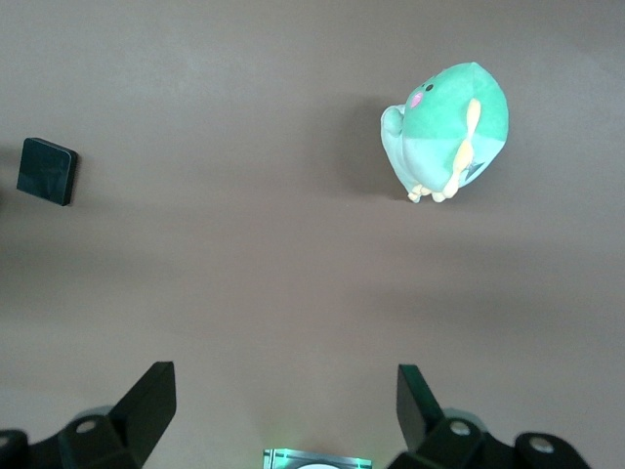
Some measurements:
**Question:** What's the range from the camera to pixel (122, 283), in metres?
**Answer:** About 0.606 metres.

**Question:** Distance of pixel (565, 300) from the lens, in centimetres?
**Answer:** Somewhere near 57.2 centimetres.

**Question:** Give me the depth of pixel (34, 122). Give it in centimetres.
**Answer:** About 55.3 centimetres.

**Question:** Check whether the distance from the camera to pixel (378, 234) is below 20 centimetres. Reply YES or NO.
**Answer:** NO

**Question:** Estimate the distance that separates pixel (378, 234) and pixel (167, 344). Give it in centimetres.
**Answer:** Around 39.2 centimetres, point to point.

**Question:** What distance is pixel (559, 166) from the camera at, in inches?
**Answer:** Pixel (559, 166) sits about 20.8 inches away.

